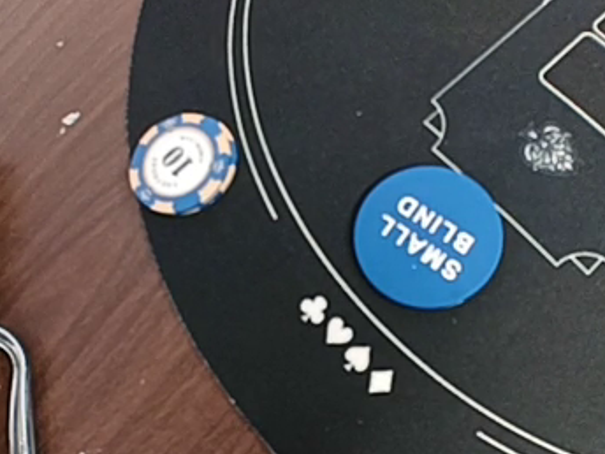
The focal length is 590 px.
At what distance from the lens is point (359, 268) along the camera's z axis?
0.636 feet

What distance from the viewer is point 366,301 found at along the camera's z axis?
0.623 ft

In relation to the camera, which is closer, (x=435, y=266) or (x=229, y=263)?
(x=435, y=266)

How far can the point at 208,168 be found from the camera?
0.209 metres

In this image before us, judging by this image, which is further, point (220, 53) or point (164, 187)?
point (220, 53)

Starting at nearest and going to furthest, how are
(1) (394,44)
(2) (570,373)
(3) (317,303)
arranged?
(2) (570,373), (3) (317,303), (1) (394,44)

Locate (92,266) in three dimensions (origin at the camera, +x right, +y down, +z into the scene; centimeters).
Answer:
(-8.1, 1.4, 22.0)

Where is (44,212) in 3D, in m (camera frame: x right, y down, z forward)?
(-0.108, -0.008, 0.234)

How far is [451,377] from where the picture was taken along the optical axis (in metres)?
0.176

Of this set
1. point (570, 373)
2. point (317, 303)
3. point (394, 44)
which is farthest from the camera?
point (394, 44)

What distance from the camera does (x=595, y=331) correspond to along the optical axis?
0.561 feet

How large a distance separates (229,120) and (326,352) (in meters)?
0.096

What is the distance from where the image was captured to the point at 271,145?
216mm

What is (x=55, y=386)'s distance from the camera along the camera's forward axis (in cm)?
20.7

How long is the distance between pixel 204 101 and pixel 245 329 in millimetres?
93

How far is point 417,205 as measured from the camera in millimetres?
193

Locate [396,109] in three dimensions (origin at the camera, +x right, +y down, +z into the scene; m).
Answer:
(0.034, -0.043, 0.210)

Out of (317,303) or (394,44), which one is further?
(394,44)

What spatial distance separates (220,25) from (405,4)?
0.077 meters

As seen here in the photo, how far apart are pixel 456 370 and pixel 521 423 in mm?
27

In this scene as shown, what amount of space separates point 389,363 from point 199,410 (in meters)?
0.067

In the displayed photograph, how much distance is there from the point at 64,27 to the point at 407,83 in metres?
0.171

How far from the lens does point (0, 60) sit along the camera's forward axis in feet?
0.895
